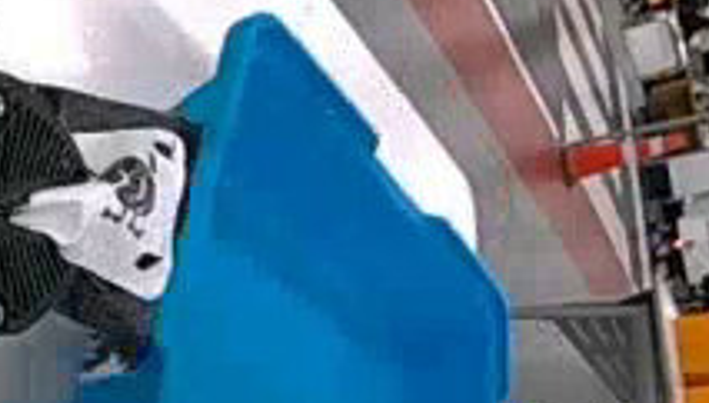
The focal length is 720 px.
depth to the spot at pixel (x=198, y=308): 13.8 inches.
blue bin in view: Yes.
